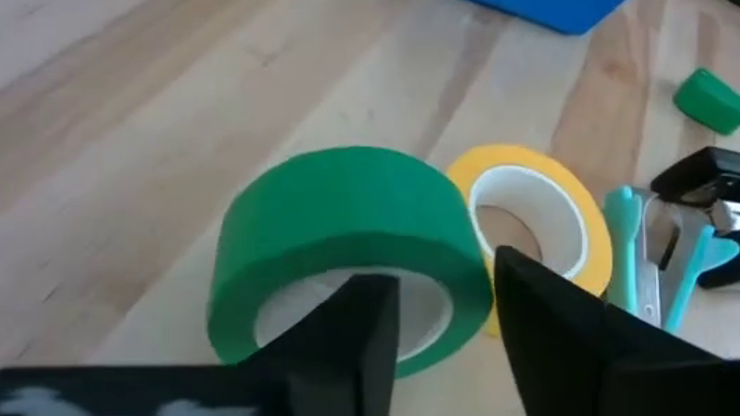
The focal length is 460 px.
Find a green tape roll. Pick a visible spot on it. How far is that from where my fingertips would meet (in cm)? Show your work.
Where the fingertips would meet: pixel (458, 272), depth ≈ 10.9 cm
Green tape roll: pixel (352, 211), depth ≈ 8.7 cm
Ahead = object depth - fingertip depth = 8.7 - 10.9 = -2.2 cm
Right of the fingertips ≈ -2.2 cm
Down from the fingertips ≈ -1.5 cm
Distance = √(ahead² + right² + down²) = √((-2.2)² + (-2.2)² + (-1.5)²) = 3.5 cm
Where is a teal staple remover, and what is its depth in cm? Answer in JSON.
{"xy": [654, 285], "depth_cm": 16.0}
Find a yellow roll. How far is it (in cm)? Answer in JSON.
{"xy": [507, 176], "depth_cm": 15.7}
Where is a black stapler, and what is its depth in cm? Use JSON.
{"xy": [718, 176], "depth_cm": 18.5}
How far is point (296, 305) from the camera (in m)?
0.09
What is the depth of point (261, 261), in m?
0.08
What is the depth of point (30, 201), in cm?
12.3
